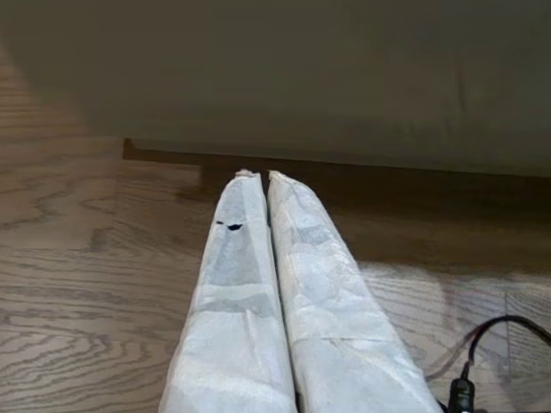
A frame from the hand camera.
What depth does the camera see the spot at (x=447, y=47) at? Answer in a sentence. It's 62.4 cm away.
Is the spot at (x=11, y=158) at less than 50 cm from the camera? no
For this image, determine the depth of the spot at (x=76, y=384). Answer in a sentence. The spot at (x=76, y=384) sits about 83.6 cm away.
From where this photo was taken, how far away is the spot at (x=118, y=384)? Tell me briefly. Roughly 84.4 cm from the viewpoint.
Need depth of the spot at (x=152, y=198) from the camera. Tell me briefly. Estimated at 94.3 cm.
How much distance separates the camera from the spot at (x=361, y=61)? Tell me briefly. 65.2 cm, roughly.
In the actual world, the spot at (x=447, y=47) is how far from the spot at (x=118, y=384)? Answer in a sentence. I get 63.4 cm.
